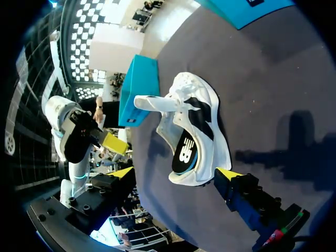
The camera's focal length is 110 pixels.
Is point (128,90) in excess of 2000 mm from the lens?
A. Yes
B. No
B
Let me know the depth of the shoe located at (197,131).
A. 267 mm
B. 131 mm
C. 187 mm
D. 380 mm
C
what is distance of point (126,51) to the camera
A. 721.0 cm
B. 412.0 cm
B
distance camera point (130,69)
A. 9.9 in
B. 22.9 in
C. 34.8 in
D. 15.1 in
B
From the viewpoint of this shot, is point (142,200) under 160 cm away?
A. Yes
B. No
A
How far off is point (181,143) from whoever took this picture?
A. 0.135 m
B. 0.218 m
B
